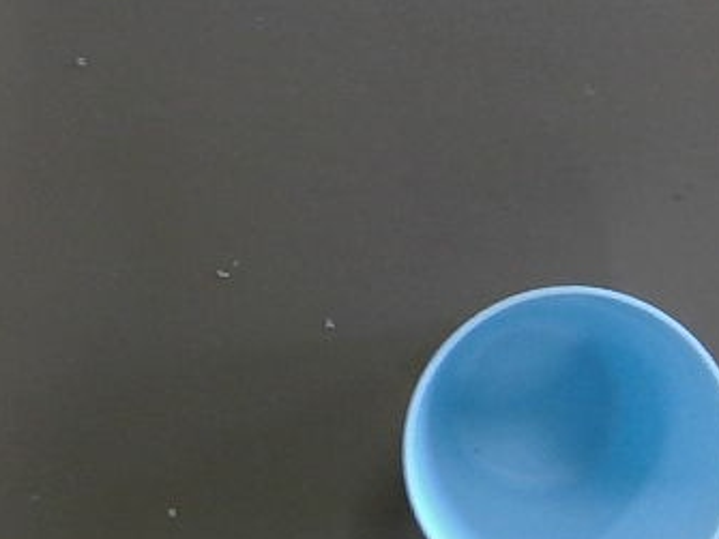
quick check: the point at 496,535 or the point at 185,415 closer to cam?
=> point at 496,535
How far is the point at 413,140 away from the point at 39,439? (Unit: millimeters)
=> 153
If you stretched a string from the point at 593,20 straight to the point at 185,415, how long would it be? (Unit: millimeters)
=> 181
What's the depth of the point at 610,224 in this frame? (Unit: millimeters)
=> 311
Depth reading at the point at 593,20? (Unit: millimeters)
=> 311
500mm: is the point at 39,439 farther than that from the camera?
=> no
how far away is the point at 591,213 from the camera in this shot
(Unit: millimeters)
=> 311
